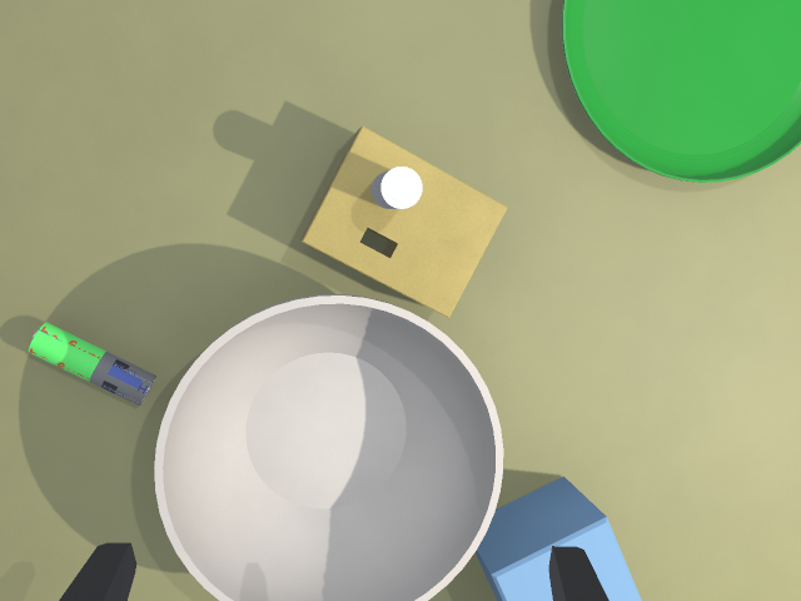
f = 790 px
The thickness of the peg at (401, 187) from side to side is 15 millimeters.
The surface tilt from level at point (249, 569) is 67 degrees.
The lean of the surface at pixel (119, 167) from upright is 90 degrees.
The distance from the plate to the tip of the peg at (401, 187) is 32 millimeters.
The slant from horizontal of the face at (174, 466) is 77 degrees.
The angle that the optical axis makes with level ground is 79 degrees.
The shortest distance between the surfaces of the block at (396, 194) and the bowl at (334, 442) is 8 millimeters.
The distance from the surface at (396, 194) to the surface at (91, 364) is 146 millimeters.
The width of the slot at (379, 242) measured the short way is 7 millimeters.
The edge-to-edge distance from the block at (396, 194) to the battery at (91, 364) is 84 millimeters.
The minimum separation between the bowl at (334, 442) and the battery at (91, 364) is 23 millimeters.
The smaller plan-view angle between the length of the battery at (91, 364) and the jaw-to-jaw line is 29 degrees.
